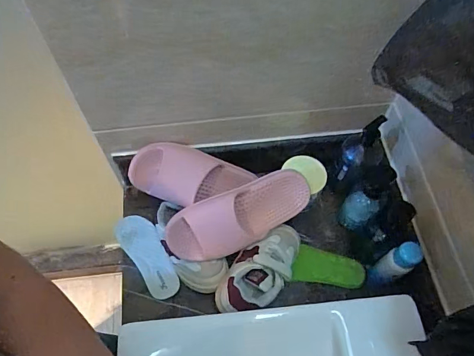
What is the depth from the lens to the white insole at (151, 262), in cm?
71.5
